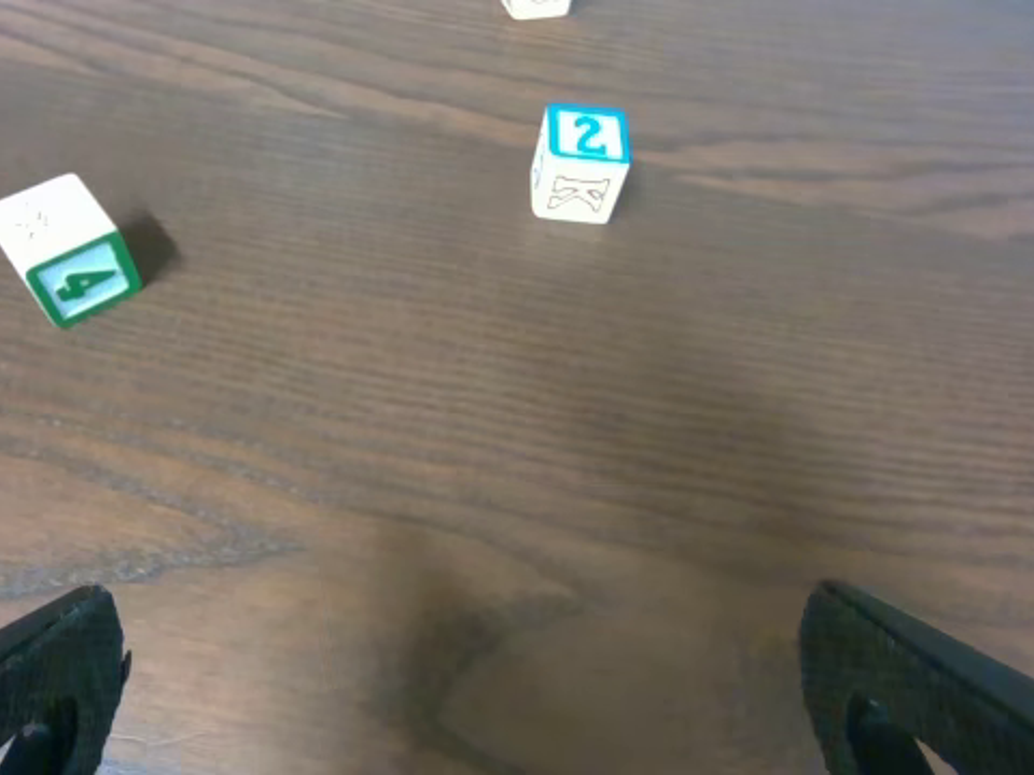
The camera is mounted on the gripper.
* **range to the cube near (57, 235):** 20.7 cm.
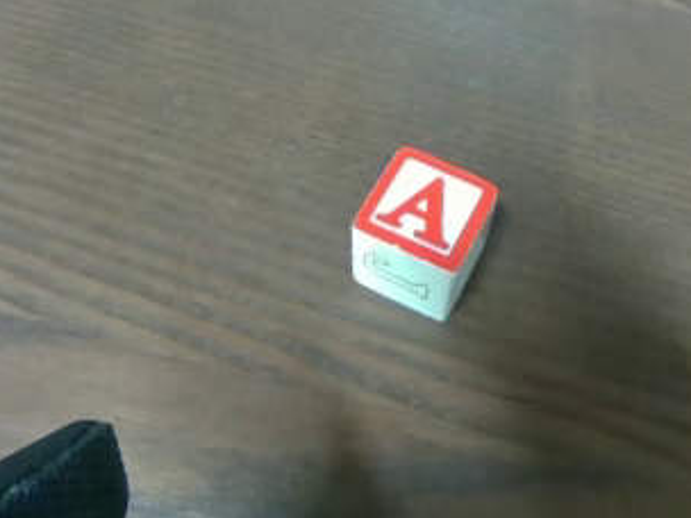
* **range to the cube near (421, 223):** 18.7 cm.
